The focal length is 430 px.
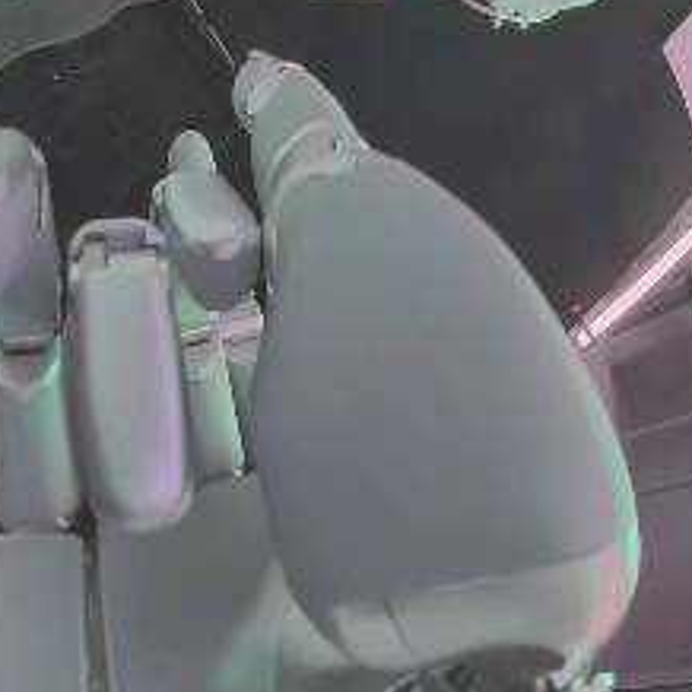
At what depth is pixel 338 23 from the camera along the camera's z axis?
84.8 centimetres

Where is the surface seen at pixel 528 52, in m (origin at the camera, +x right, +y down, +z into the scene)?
(0.448, -0.533, 0.859)

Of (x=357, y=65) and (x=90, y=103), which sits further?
(x=357, y=65)

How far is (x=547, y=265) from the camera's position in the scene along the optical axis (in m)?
1.049

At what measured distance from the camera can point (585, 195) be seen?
0.975m

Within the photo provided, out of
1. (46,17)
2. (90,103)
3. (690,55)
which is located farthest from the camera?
(690,55)

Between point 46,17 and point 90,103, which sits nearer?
point 46,17

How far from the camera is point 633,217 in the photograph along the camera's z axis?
98.9 cm

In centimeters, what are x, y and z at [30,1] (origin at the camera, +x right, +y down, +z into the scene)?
(-19.7, -15.9, 18.0)

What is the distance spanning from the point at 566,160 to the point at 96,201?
41.87 inches

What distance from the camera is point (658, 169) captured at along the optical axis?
36.98 inches

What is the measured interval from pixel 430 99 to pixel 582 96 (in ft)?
1.290

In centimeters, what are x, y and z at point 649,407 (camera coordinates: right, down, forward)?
(220.8, 47.9, 276.8)

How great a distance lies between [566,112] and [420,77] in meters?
0.378

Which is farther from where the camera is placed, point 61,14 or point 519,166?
point 519,166

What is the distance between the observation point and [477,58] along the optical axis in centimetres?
87.2

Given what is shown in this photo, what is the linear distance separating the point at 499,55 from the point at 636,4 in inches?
15.90

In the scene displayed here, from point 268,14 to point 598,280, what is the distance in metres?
1.012

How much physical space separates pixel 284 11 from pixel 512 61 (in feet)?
1.811

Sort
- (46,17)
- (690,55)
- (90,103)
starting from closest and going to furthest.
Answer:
(46,17) → (90,103) → (690,55)

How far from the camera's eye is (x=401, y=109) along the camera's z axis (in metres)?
0.934

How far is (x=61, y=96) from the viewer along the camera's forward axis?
625 mm

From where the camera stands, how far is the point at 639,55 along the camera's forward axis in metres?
0.833
